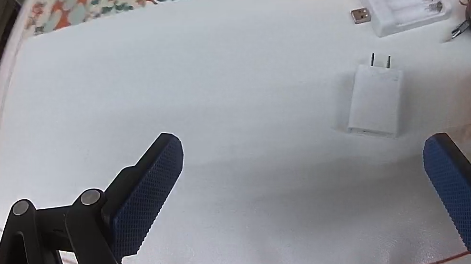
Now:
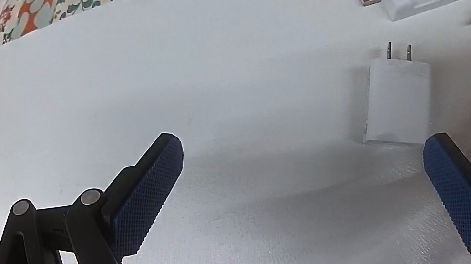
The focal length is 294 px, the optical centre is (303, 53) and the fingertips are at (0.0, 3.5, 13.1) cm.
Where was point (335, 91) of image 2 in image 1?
[325, 91]
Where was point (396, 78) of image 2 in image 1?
[376, 81]
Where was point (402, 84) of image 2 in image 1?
[380, 86]
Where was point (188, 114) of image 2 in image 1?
[200, 113]
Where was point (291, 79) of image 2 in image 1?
[292, 79]
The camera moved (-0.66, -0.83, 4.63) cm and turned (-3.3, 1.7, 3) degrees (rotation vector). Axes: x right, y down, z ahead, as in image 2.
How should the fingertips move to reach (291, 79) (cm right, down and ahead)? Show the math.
Match in image 1: (292, 79)
Lens distortion: small
Corrected for the turn = (292, 79) rotated by (3.3, -1.7, -3) degrees = (284, 63)
Disparity in y = 63 − 79 = -16 px
Pixels from centre = 63 − 53 = 10 px
Depth = (focal length × move down − pixels from centre × move ahead) ÷ disparity = (294 × (-0.83) − 10 × 4.63) ÷ (-16) = (-244.02 − 46.3) ÷ (-16) = -290.32 ÷ (-16) = 18.1 cm
Right of the camera = (x − centre x) × depth ÷ focal length = (291 − 303) × 18.1 ÷ 294 = -0.7 cm
Down from the camera = (y − centre y) × depth ÷ focal length = (79 − 53) × 18.1 ÷ 294 = 1.6 cm
Offset = (right, down, depth) − fingertips = (-0.7, 1.6, 18.1) − (0.0, 3.5, 13.1) = (-0.7, -1.9, 5.0) cm
Would the fingertips close on that exact spot? no
